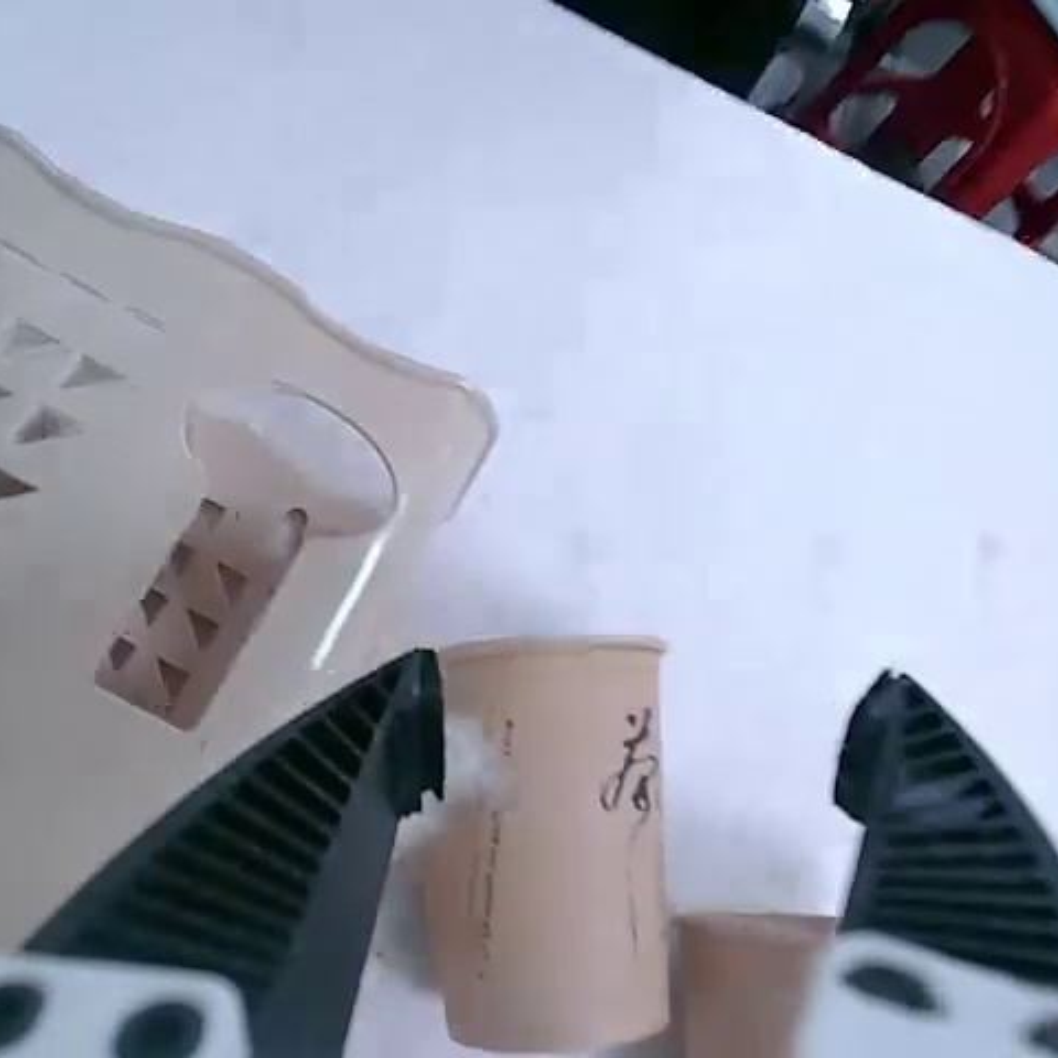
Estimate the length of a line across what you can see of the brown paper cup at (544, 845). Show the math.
Actual size ≈ 5.2 cm
Edge pixels: (434, 847), (663, 843)
Size in pixels = √((663 - 434)² + (847 - 843)²) = 229 px
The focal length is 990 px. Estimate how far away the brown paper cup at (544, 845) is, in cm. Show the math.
Depth = focal length × actual size / size in pixels = 990 × 5.2 / 229 = 22.5 cm
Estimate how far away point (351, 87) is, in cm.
35.0
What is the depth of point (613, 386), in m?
0.336
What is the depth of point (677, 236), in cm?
36.7
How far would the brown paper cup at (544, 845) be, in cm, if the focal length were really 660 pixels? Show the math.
Depth = focal length × actual size / size in pixels = 660 × 5.2 / 229 = 15.0 cm
